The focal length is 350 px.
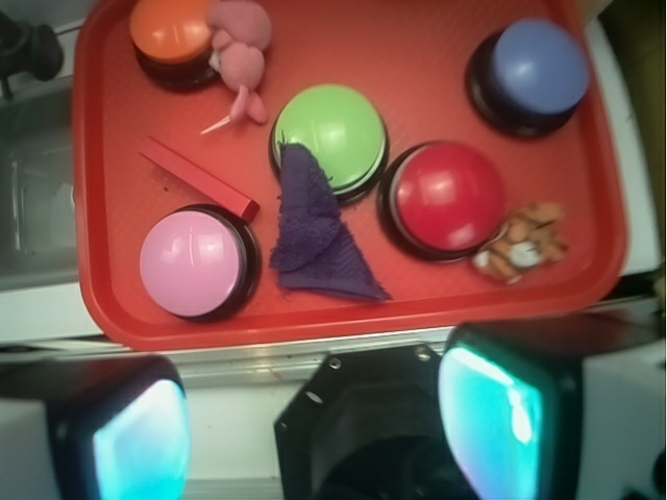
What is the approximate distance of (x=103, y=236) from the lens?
0.260 meters

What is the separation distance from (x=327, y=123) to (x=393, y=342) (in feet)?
0.517

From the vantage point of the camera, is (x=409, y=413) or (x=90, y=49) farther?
(x=90, y=49)

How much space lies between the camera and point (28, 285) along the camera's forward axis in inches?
10.55

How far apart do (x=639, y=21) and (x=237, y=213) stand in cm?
37.8

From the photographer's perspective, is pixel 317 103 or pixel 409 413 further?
pixel 317 103

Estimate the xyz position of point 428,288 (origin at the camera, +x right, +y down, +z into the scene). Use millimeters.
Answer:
(83, 24, 253)

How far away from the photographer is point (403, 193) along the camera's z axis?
226 millimetres

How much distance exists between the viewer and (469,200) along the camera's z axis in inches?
8.76

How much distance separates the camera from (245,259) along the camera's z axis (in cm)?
23.7

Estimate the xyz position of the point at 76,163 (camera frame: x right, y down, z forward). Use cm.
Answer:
(-18.4, -7.0, 25.1)

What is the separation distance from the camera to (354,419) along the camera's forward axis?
0.194m

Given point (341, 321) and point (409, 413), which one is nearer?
point (409, 413)

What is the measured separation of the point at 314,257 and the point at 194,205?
0.097m

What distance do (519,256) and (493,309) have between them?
0.042 metres

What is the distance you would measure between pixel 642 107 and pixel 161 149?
390 mm

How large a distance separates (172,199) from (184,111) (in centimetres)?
7.0

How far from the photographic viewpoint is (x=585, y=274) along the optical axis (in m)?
0.246

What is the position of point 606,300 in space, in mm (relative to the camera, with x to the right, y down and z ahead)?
(225, 35, 250)

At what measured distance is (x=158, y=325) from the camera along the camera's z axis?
25.7cm

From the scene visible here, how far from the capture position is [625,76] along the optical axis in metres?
0.258
